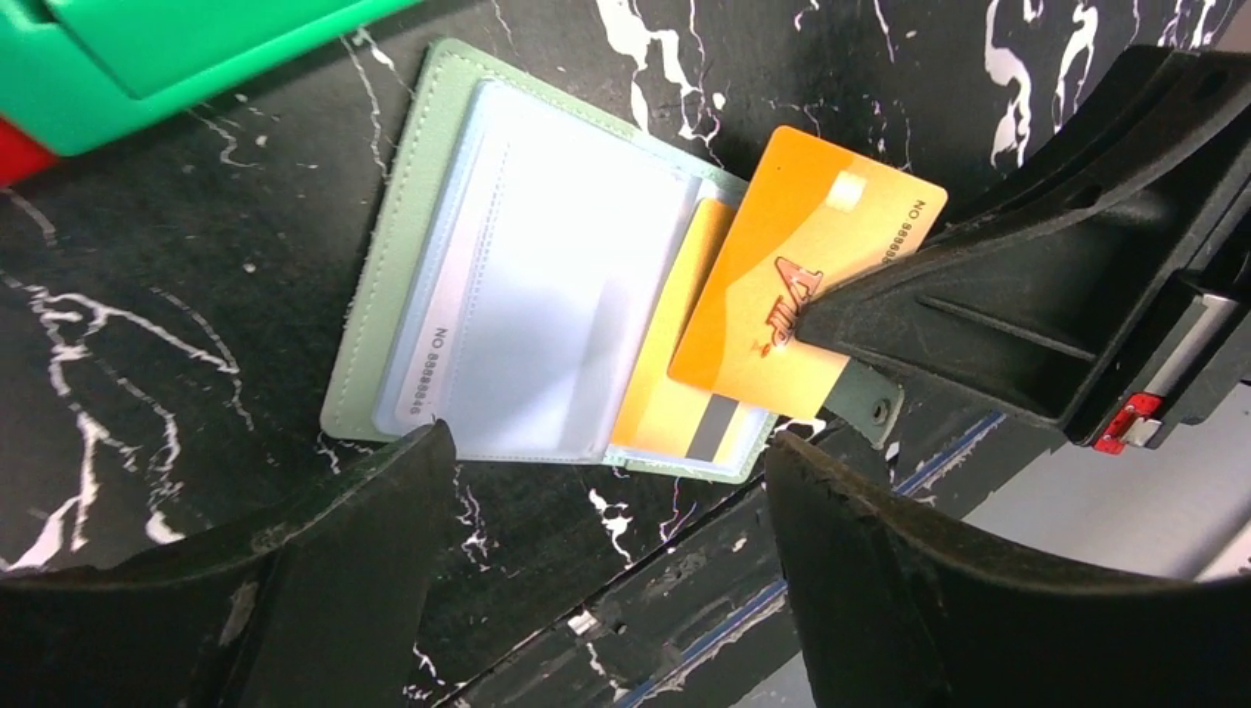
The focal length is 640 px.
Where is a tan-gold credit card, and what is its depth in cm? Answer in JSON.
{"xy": [835, 213], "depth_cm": 18.3}
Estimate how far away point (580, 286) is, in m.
0.18
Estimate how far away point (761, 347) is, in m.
0.20
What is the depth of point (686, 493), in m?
0.25
